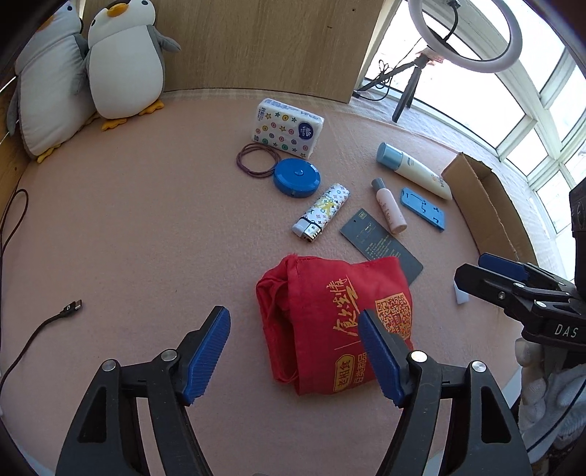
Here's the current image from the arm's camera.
[request] Is the blue disc near column 296, row 177 narrower than 0.11 m or not? Yes or no?
[reply] Yes.
[request] Relative to the red bag near column 312, row 300, where is the grey card near column 363, row 230 along the camera's left/right, up/down and forward/back axes? Answer in m.
[reply] 0.061 m right / 0.051 m up / 0.090 m forward.
[request] Suppose the red bag near column 312, row 300 doesn't move. Would the blue disc near column 296, row 177 have to travel farther from the camera or closer to the camera to reach it?
[reply] Closer.
